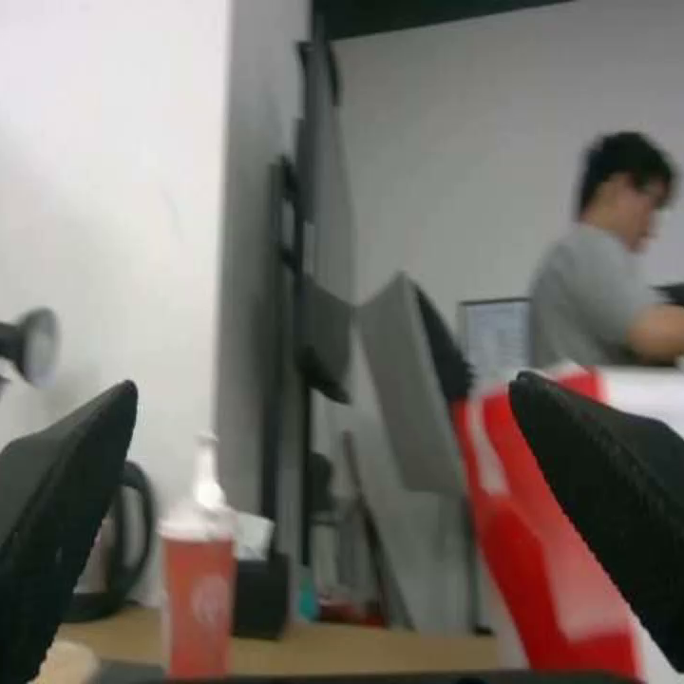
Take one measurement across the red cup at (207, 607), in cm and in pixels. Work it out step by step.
True size ≈ 7.1 cm
Opposite edges: (163, 607), (232, 607)
Size in the image = 232 − 163 = 69 px
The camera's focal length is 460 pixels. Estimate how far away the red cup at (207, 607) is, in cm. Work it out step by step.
Depth = focal length × true size / size in the image = 460 × 7.1 / 69 = 47.3 cm
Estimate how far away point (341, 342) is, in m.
1.46
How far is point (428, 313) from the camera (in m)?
1.84
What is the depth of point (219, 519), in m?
0.47
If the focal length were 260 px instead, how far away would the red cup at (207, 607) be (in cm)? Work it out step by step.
Depth = focal length × true size / size in the image = 260 × 7.1 / 69 = 26.8 cm
